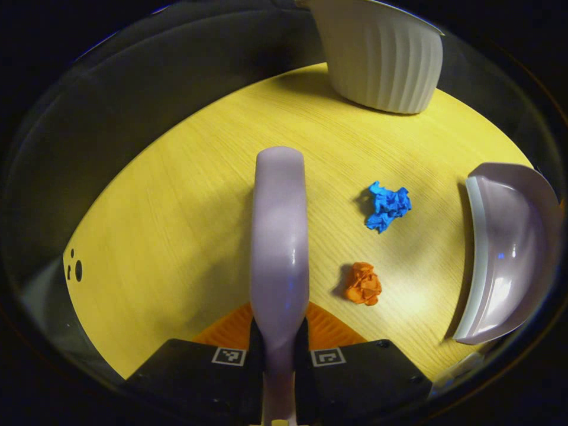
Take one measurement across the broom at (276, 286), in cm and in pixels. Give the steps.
True size ≈ 3.3 cm
Opposite edges: (249, 286), (309, 286)
Size in pixels = 309 − 249 = 60 px
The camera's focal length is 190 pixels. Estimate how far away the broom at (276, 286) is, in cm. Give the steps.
Distance from the camera = focal length × true size / size in pixels = 190 × 3.3 / 60 = 10.4 cm
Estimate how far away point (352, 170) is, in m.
0.176
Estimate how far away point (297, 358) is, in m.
0.066
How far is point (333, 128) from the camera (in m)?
0.201
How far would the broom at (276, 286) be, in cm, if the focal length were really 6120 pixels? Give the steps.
Distance from the camera = focal length × true size / size in pixels = 6120 × 3.3 / 60 = 336.6 cm
